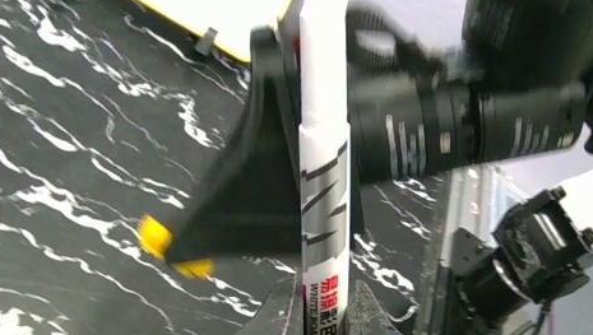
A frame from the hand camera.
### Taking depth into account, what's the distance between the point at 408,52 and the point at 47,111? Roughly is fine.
roughly 323 mm

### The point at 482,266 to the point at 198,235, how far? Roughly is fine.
Looks like 345 mm.

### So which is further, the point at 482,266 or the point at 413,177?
The point at 482,266 is more distant.

